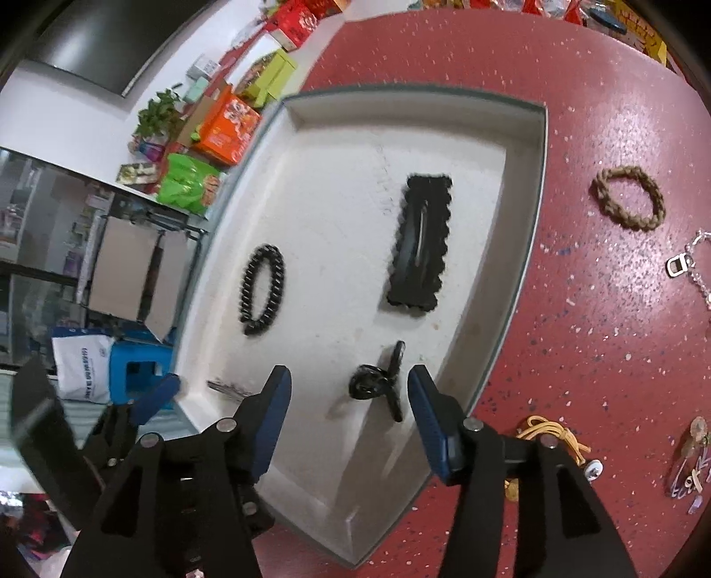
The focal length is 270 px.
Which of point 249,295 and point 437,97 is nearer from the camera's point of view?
point 437,97

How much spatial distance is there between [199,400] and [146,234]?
1079 millimetres

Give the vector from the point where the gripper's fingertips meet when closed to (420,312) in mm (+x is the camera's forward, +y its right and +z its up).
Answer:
(13, 37, 32)

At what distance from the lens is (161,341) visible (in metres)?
0.827

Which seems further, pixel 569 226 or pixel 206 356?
pixel 206 356

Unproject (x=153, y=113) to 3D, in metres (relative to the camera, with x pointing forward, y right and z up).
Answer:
(0.916, -1.059, 1.029)

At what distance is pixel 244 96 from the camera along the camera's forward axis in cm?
110.2

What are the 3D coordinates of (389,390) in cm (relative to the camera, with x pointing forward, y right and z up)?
(13.5, 2.1, -4.5)

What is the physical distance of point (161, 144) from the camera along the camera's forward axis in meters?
1.080

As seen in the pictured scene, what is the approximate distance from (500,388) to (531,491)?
77 mm

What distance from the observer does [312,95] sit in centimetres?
18.1

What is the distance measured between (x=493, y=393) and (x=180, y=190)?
1.367m

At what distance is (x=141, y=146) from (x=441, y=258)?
1.683m

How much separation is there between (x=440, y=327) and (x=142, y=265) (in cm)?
122.2

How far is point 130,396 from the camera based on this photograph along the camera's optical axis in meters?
0.958

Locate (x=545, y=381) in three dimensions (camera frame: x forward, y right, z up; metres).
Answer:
(0.109, 0.101, -0.040)

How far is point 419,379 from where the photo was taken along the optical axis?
10.1 cm

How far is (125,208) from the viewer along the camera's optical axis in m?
0.901

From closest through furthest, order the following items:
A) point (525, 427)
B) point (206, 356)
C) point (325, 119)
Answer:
point (525, 427)
point (325, 119)
point (206, 356)

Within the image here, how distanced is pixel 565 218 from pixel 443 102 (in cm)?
10.6

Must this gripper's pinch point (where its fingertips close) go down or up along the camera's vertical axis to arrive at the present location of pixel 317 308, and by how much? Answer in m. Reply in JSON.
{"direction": "up", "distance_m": 0.033}

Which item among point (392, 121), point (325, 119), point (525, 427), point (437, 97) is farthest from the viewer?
point (325, 119)

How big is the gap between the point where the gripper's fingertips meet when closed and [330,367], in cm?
3.5

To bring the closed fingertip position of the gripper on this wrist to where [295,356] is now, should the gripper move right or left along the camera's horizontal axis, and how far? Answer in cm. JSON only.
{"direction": "left", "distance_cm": 3.6}

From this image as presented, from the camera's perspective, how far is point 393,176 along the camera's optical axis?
16.0 centimetres

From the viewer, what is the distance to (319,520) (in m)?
0.133

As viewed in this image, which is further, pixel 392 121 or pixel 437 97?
pixel 392 121
